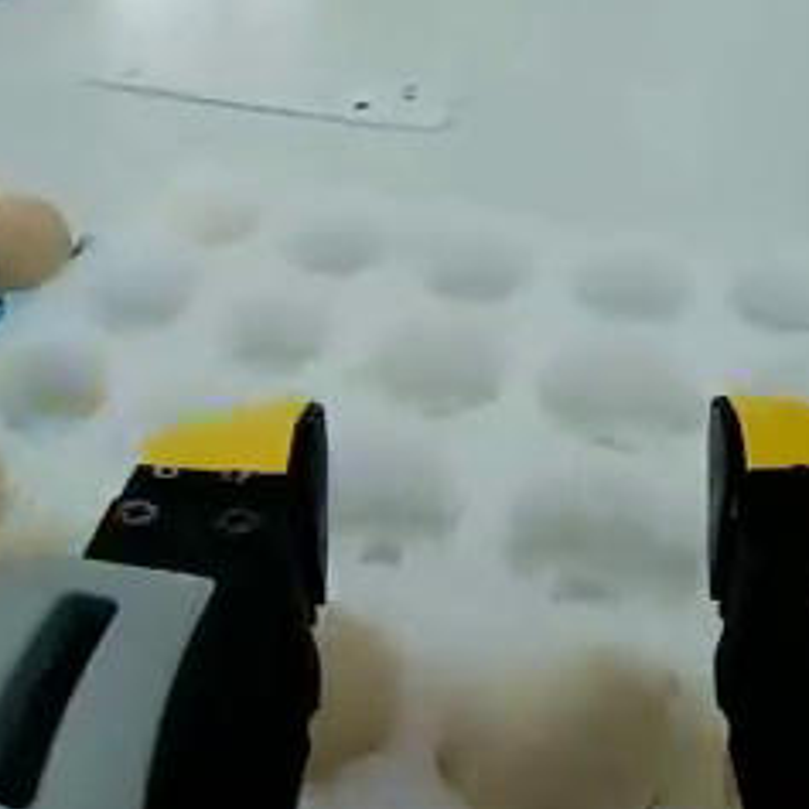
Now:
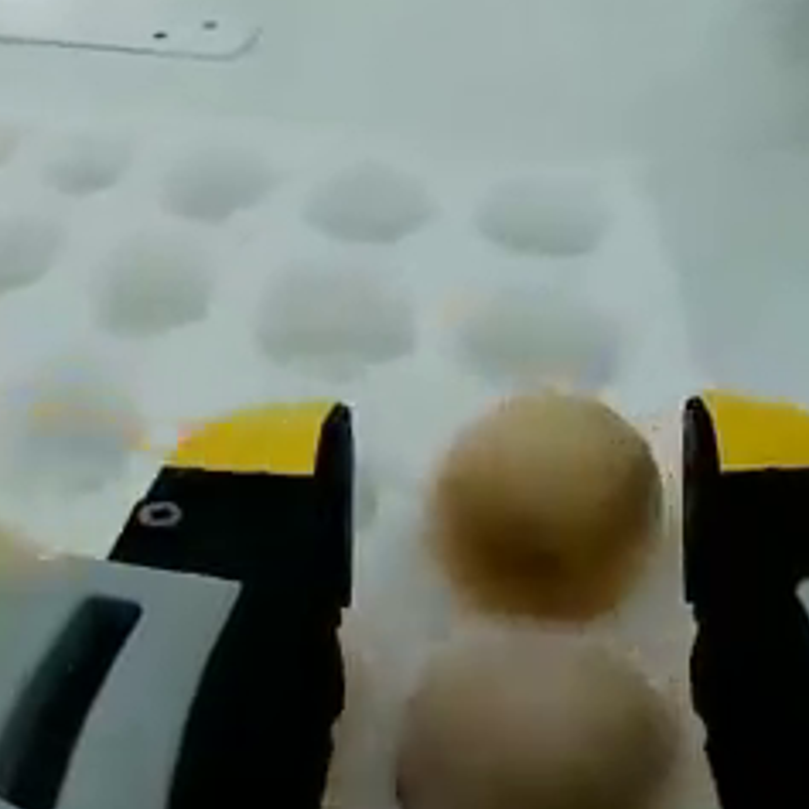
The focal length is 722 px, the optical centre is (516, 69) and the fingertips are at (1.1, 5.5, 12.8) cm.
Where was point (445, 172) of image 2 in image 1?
[690, 256]
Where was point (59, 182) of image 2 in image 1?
[306, 260]
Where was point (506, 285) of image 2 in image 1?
[762, 363]
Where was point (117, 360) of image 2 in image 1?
[412, 438]
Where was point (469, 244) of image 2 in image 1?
[727, 325]
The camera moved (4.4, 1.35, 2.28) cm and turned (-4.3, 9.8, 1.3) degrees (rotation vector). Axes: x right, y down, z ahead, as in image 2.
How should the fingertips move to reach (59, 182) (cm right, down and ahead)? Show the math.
In image 1: (306, 260)
Lens distortion: too large to triangulate
Depth ≈ 21.2 cm
Right of the camera ≈ -15.8 cm
Down from the camera ≈ 3.9 cm
Offset = (right, down, depth) - fingertips = (-15.8, 3.9, 21.2) - (1.1, 5.5, 12.8) = (-16.9, -1.6, 8.4) cm
Between the fingers? no
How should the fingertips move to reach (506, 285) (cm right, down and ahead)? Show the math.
In image 1: (762, 363)
Lens distortion: too large to triangulate
Depth ≈ 19.1 cm
Right of the camera ≈ -0.3 cm
Down from the camera ≈ 5.9 cm
Offset = (right, down, depth) - fingertips = (-0.3, 5.9, 19.1) - (1.1, 5.5, 12.8) = (-1.4, 0.4, 6.3) cm
Between the fingers? no
